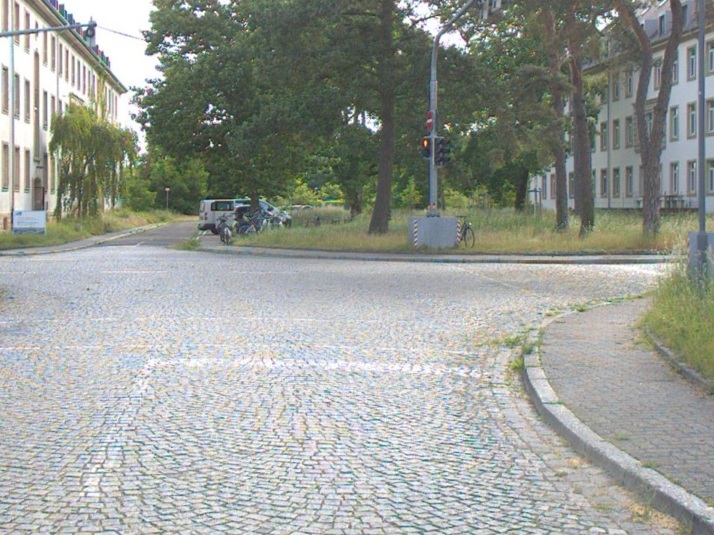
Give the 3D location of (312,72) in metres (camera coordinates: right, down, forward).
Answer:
(-1.54, -6.50, 40.75)

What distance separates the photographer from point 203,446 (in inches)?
294

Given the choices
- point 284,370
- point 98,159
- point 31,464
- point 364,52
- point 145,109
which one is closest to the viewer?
point 31,464

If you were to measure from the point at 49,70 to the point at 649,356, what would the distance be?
199 feet

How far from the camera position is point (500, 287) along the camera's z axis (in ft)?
75.3

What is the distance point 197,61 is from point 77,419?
46.9 metres

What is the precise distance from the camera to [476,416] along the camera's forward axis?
908cm

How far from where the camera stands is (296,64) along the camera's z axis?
138 ft

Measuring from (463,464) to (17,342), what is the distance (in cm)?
737

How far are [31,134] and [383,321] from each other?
162 ft

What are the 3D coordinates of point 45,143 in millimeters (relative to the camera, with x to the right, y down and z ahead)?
(-17828, -6769, 65942)

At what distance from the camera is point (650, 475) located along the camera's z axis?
6.66 m

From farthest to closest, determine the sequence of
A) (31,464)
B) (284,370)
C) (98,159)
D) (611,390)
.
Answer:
(98,159), (284,370), (611,390), (31,464)

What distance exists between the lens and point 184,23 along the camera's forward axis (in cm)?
5477

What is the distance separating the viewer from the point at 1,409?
8.83m

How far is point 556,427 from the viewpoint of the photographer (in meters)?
8.71

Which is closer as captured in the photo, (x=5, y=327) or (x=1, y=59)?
(x=5, y=327)

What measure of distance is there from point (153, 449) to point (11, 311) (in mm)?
10699

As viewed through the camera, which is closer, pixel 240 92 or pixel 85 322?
pixel 85 322

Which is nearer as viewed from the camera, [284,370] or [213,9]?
[284,370]

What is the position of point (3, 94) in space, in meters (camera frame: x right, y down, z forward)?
(-16.52, -7.70, 53.50)

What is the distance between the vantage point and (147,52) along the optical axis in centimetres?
5619

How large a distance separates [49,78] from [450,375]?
60.8m
